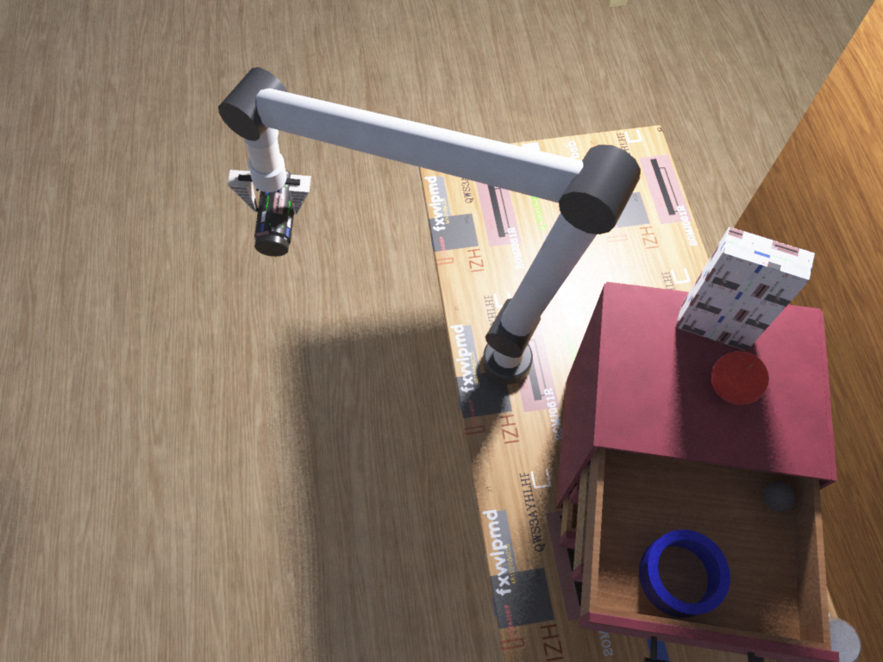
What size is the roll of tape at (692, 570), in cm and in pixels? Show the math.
True span ≈ 10.8 cm
Opposite edges: (642, 587), (725, 559)
Apparent span = √((725 - 642)² + (587 - 559)²) = 88 px
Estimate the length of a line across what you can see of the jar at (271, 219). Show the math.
True span ≈ 6.1 cm
Opposite edges: (257, 218), (292, 221)
Apparent span = √((292 - 257)² + (221 - 218)²) = 35 px
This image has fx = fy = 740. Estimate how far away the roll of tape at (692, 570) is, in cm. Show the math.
Distance = focal length × true span / apparent span = 740 × 10.8 / 88 = 90.8 cm
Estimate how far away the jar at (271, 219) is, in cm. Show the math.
Distance = focal length × true span / apparent span = 740 × 6.1 / 35 = 129.0 cm
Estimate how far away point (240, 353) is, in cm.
226.3
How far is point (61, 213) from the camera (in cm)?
249.6
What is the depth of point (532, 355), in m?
1.35
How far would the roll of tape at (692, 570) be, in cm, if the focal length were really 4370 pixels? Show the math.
Distance = focal length × true span / apparent span = 4370 × 10.8 / 88 = 536.3 cm
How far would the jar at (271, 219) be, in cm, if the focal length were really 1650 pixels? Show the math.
Distance = focal length × true span / apparent span = 1650 × 6.1 / 35 = 287.6 cm
